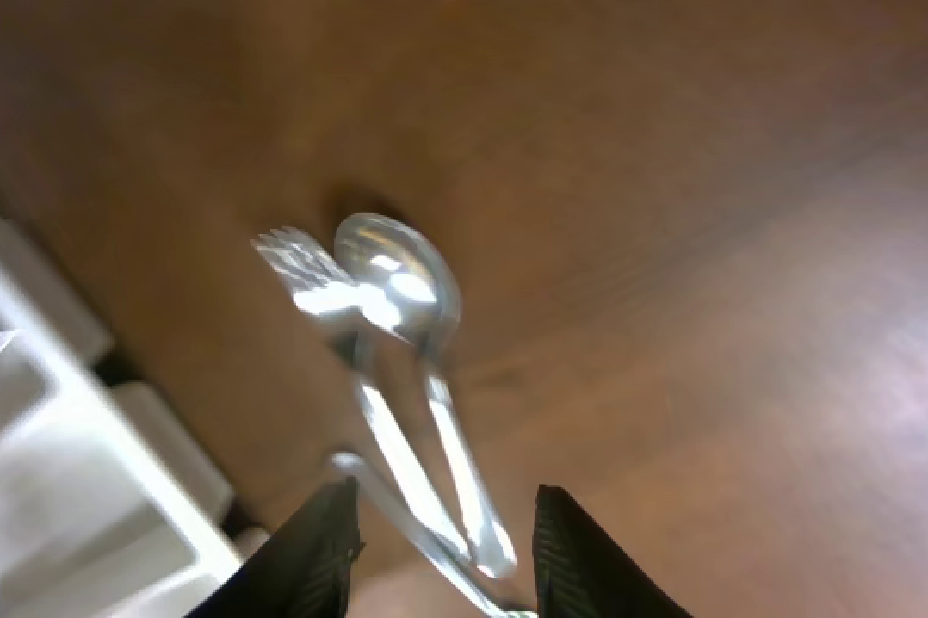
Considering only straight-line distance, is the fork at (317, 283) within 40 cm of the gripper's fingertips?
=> Yes.
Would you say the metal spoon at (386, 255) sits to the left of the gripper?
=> Yes.
